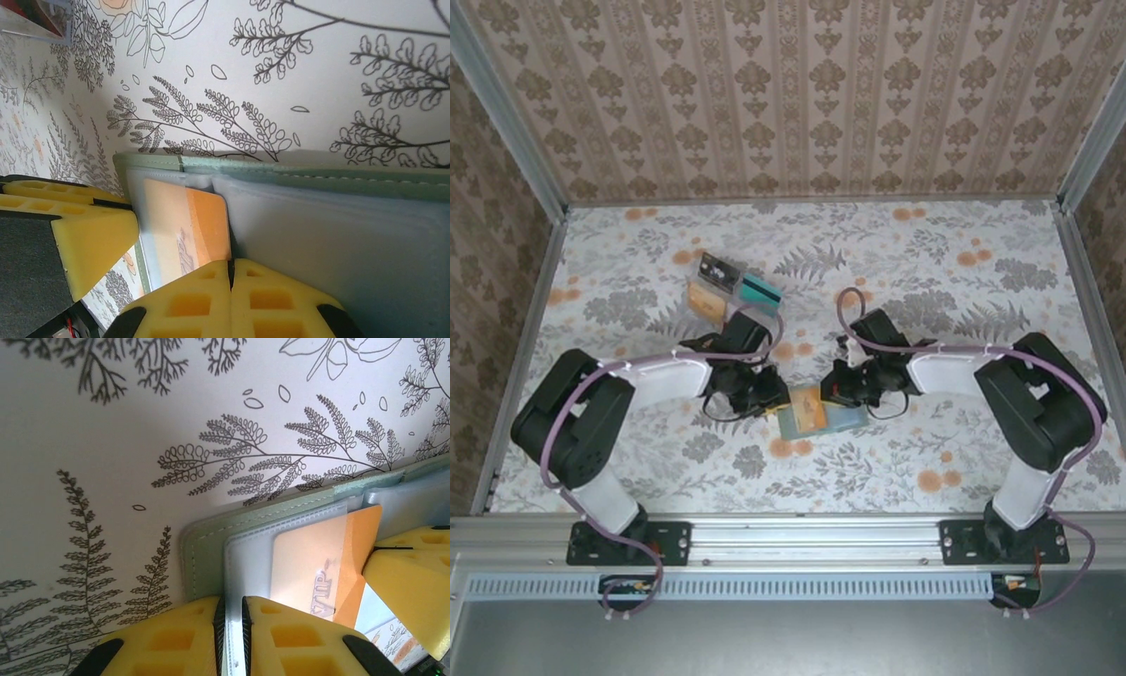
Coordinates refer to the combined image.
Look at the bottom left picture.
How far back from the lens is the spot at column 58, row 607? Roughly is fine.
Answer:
7 cm
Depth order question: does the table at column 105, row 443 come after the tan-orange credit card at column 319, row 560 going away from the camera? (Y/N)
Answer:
N
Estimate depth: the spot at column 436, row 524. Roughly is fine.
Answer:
15 cm
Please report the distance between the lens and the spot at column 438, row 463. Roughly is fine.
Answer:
13 cm
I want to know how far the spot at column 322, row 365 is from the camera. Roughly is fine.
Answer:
8 cm
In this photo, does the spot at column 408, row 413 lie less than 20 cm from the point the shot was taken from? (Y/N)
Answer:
Y
